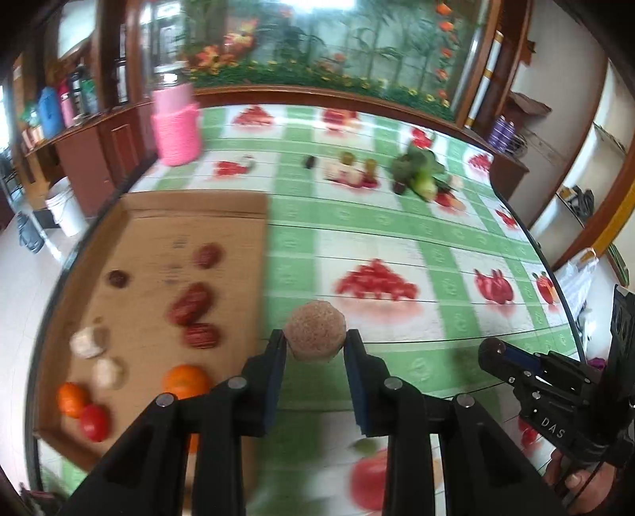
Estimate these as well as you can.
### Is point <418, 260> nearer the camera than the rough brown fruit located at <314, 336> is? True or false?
false

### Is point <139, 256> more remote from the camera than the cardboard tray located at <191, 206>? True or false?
false

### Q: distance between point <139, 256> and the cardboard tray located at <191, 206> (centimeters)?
8.5 centimeters

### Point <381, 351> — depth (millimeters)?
205 millimeters

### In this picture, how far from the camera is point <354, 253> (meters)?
0.271 meters

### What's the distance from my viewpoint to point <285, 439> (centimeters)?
14.9 centimeters

